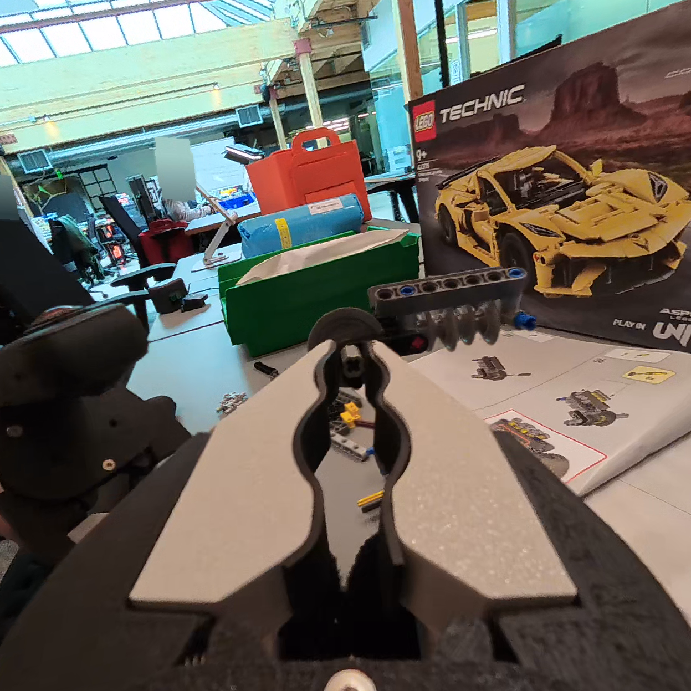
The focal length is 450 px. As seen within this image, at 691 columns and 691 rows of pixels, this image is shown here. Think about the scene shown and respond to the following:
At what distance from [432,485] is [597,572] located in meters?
0.029

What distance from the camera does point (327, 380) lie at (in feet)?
0.392

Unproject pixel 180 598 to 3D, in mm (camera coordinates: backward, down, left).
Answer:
(-61, 36, 24)

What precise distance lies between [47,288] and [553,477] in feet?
5.367

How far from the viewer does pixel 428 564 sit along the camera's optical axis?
0.065 m

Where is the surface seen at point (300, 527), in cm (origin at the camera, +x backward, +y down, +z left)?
(-7.1, 3.0, 0.8)

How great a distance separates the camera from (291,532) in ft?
0.232

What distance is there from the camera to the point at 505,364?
0.444 metres

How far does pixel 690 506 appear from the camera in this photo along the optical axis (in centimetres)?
23.7

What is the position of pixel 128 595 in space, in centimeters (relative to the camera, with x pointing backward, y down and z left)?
(-6.2, 3.6, 3.1)

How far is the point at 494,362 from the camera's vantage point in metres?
0.454

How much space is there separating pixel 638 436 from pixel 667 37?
0.293 metres

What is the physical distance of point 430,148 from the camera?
57.8 cm

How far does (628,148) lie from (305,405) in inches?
16.26

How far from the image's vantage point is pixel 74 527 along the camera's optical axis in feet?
0.670

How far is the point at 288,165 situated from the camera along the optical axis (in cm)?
146.6
